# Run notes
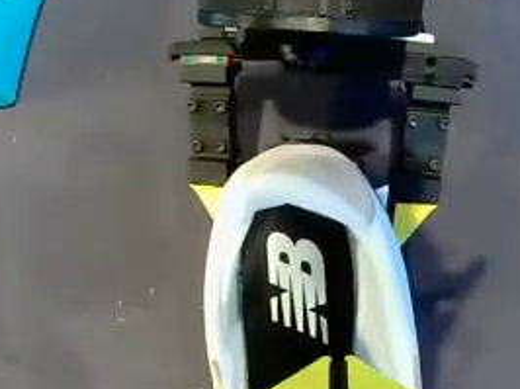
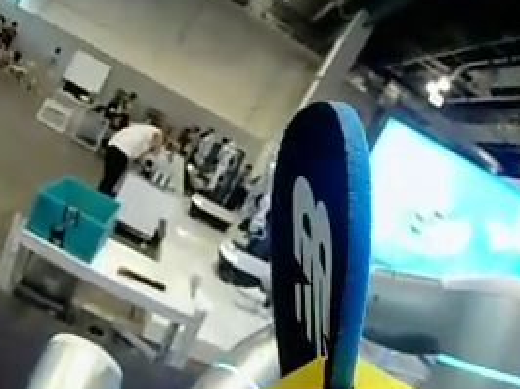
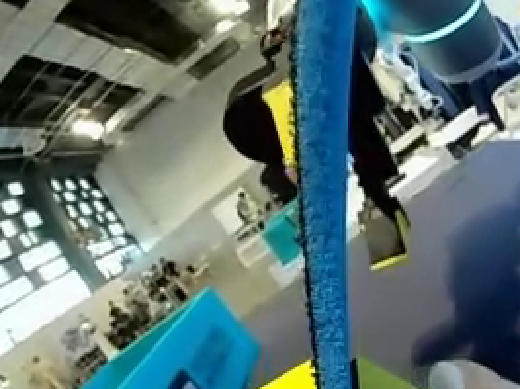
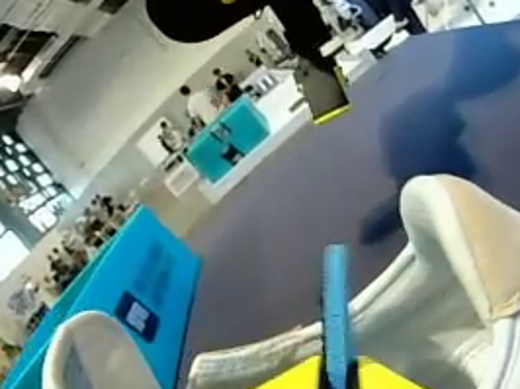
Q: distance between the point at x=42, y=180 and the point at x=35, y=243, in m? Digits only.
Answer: 1.36
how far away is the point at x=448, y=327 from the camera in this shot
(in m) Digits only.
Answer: 0.14
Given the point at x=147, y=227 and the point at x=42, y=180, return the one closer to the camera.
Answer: point at x=147, y=227
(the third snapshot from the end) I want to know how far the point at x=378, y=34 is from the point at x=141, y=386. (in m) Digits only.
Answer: 7.72
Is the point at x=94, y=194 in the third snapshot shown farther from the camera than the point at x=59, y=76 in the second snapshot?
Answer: Yes.
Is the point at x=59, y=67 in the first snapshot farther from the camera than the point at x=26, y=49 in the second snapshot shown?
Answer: No.
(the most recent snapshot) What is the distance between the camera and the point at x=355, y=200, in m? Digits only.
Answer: 0.44
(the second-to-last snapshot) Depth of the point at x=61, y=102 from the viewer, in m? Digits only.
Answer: 7.81
